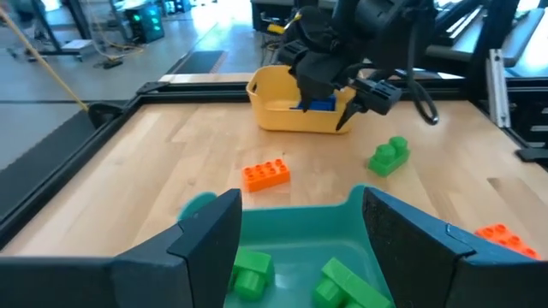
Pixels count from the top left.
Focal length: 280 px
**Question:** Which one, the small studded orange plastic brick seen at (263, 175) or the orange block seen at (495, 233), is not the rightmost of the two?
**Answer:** the small studded orange plastic brick

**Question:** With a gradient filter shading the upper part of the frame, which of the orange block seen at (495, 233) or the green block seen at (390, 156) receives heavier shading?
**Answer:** the green block

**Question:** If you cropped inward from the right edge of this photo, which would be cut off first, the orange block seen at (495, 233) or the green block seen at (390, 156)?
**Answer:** the orange block

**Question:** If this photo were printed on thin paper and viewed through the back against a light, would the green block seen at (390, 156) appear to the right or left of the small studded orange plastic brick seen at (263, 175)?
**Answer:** left

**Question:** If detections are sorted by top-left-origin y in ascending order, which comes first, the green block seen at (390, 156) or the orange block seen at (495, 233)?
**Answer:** the green block

